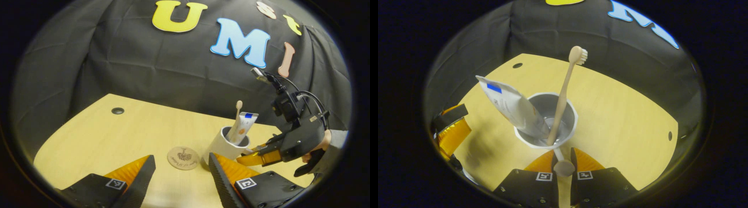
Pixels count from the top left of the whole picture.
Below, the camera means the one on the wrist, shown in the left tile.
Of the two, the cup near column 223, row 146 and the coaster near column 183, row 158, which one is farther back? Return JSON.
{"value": "coaster"}
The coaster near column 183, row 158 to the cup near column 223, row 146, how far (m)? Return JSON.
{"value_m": 0.151}
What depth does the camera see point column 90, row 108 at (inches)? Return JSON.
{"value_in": 16.1}
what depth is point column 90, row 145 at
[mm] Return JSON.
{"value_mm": 246}
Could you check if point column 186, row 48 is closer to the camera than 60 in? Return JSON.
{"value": true}
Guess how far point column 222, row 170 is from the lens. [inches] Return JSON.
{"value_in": 3.7}
